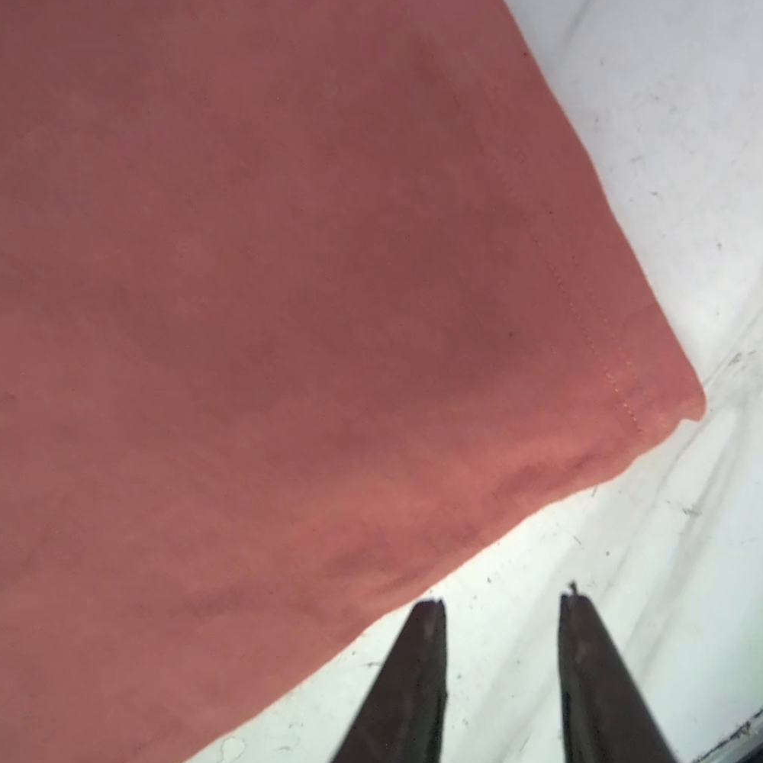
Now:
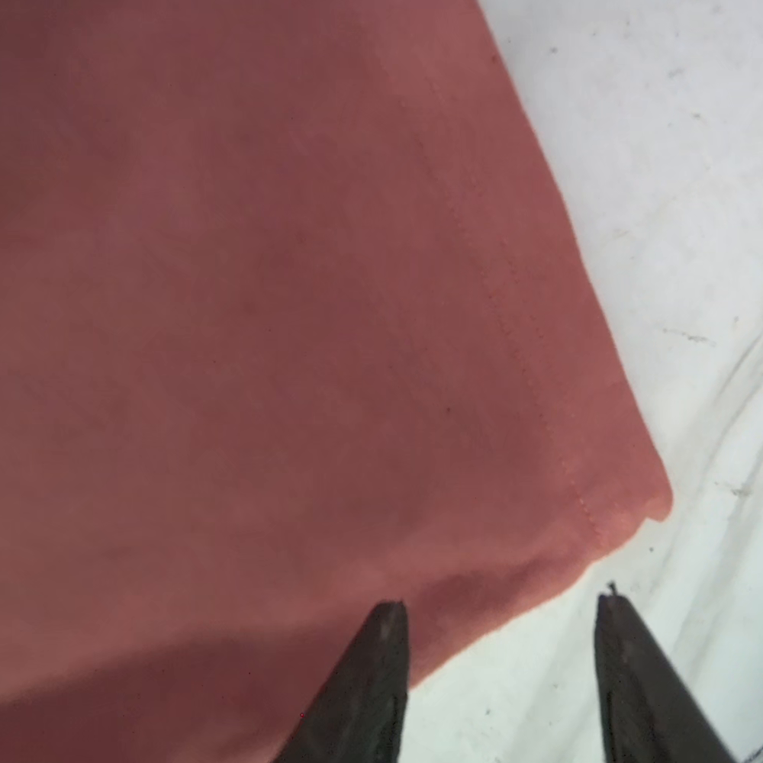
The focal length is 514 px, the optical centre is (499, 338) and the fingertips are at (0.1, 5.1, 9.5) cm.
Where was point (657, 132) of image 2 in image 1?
[620, 205]
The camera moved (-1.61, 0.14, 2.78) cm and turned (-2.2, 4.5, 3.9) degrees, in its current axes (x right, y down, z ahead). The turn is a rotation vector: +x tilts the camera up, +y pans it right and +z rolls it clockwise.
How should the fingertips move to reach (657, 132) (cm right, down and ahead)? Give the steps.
In image 1: (620, 205)
Lens distortion: small
Without the rotation = (620, 205) rotated by (2.2, -4.5, -3.9) degrees = (569, 179)
Disparity in x = 569 - 657 = -88 px
Pixels from centre = 569 - 499 = 70 px
Depth = (focal length · move right - pixels from centre · move ahead) / disparity = (514 · (-1.61) - 70 · 2.78) / (-88) = (-827.54 - 194.6) / (-88) = -1022.14 / (-88) = 11.6 cm
Right of the camera ≈ 3.6 cm
Down from the camera ≈ -4.3 cm
Offset = (right, down, depth) - fingertips = (3.6, -4.3, 11.6) - (0.1, 5.1, 9.5) = (3.5, -9.4, 2.1) cm
Would the fingertips close on that exact spot? no
